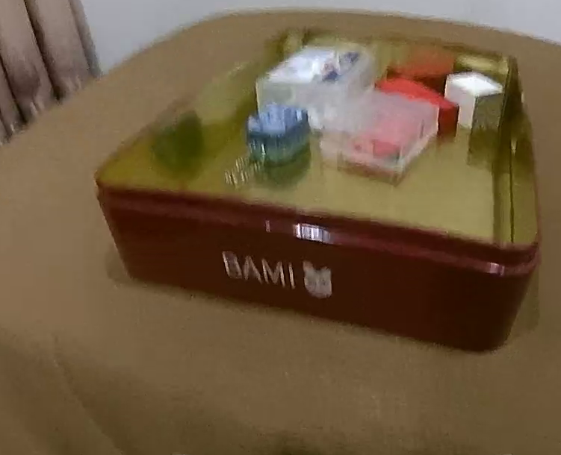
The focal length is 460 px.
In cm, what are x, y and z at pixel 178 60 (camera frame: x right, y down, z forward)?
(-11.8, -19.3, 49.0)

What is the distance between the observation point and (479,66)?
0.304 m

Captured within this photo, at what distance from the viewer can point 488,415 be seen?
0.441 ft

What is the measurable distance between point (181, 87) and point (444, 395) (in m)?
0.361

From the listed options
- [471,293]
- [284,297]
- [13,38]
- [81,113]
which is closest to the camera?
[471,293]

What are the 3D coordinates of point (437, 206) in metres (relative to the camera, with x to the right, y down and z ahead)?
(0.079, -0.013, 0.227)

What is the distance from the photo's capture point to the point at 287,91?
28.1 cm

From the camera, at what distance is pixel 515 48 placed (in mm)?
479

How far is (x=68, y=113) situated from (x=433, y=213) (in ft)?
1.202

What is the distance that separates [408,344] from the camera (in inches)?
6.25

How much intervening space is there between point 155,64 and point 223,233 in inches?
16.03

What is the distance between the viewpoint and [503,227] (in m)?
0.208

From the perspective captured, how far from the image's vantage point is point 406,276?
0.462 feet

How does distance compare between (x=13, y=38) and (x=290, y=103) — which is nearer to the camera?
(x=290, y=103)

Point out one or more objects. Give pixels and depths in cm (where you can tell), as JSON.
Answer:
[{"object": "blue cup", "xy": [278, 134], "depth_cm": 25.6}, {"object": "red tin", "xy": [325, 276], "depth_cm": 15.4}, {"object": "red box", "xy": [422, 93], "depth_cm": 30.2}, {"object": "white box", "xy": [472, 93], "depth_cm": 27.7}, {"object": "table", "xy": [213, 403], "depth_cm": 15.7}, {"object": "clear box", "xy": [317, 78]}]

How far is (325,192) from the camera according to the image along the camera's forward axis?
242 millimetres

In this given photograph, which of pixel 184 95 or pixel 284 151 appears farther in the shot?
pixel 184 95

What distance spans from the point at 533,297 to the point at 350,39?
0.243 meters
